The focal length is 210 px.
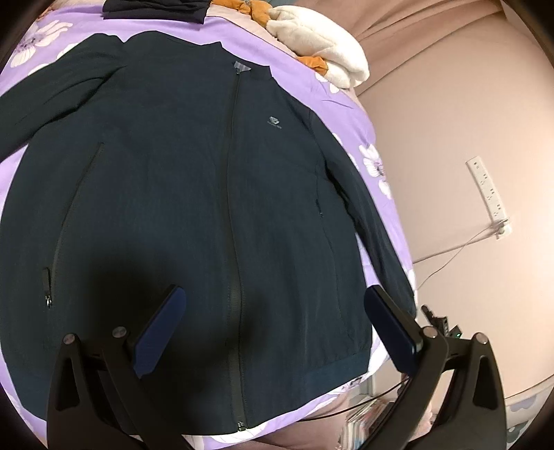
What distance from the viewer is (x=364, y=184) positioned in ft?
1.573

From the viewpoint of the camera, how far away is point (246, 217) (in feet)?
0.789

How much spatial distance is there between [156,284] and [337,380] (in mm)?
263

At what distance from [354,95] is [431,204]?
66.0 cm

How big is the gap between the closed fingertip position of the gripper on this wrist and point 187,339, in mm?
98

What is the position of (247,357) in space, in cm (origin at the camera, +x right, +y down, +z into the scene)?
(-2.8, 12.5, 17.3)

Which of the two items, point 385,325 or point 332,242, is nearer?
point 385,325

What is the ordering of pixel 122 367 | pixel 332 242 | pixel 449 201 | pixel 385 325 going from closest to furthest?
pixel 122 367 < pixel 385 325 < pixel 332 242 < pixel 449 201

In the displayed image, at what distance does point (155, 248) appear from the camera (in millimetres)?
162

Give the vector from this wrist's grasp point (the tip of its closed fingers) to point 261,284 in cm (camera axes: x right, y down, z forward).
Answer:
(-1.6, 2.6, 8.4)

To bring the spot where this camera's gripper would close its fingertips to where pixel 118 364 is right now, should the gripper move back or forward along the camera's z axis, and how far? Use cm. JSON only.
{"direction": "back", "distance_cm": 8.6}

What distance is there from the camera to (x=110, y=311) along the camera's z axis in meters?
0.118

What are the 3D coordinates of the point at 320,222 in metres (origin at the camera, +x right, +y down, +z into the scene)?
(0.066, -0.005, 0.321)

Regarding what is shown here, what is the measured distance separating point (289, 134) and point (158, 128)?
0.788 ft

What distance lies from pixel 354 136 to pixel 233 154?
584mm

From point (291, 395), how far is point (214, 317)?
131 mm

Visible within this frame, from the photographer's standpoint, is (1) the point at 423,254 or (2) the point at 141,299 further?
(1) the point at 423,254

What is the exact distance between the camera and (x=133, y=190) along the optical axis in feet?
0.546

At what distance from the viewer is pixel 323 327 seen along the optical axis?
9.74 inches

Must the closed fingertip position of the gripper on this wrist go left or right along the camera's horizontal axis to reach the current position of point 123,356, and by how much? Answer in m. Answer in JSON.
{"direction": "left", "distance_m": 0.053}

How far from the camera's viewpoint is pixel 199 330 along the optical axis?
158mm

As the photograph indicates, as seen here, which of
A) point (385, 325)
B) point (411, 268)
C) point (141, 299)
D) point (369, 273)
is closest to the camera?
point (385, 325)

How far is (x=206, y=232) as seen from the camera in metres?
0.201

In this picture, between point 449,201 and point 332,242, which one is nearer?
point 332,242

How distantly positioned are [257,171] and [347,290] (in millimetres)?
222

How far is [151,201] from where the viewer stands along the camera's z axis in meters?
0.175

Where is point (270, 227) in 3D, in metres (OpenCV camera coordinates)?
(-0.007, 0.002, 0.257)
